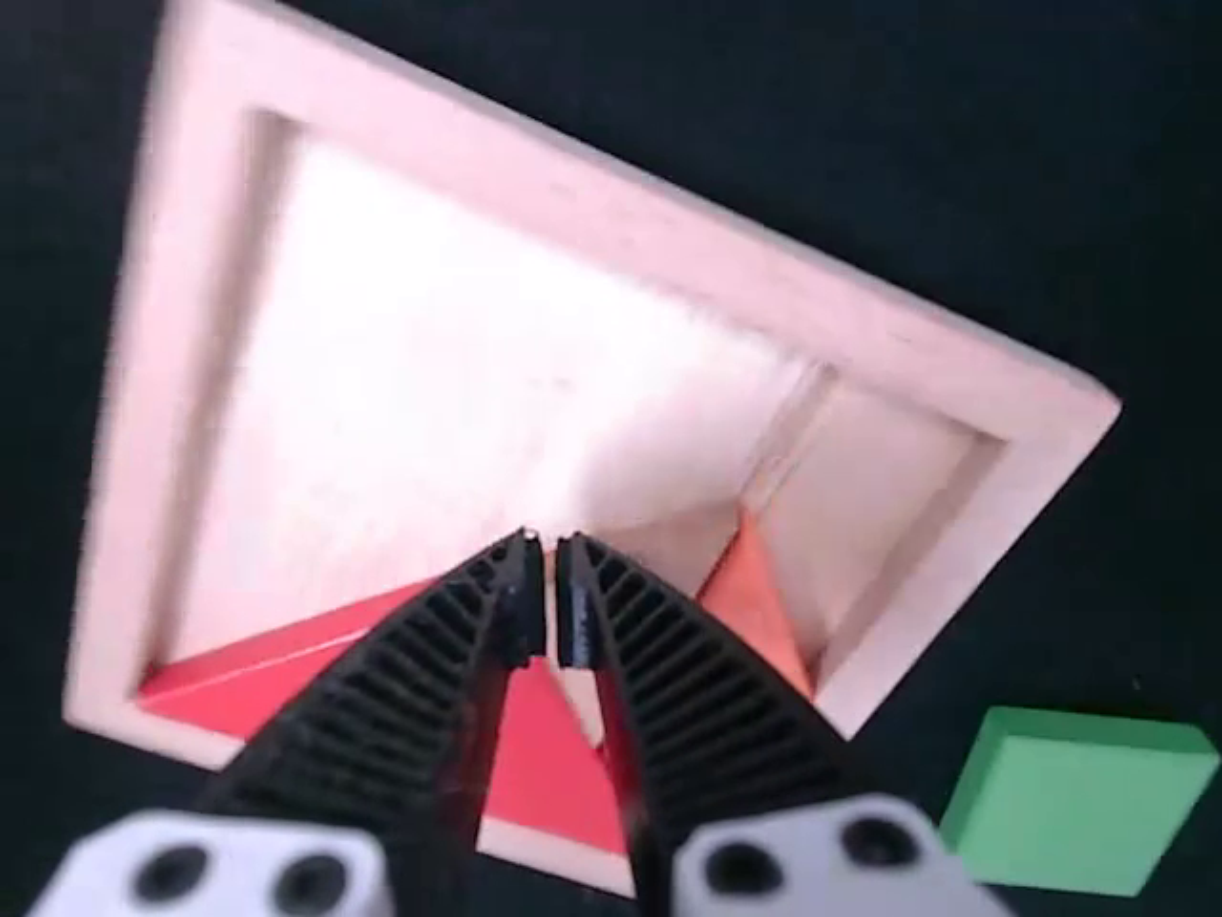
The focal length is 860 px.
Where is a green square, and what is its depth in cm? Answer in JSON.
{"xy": [1079, 791], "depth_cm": 15.0}
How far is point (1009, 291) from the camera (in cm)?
11.8
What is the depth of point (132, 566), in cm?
13.6
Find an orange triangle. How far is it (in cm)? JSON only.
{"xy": [755, 598], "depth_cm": 13.3}
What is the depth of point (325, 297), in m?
0.119
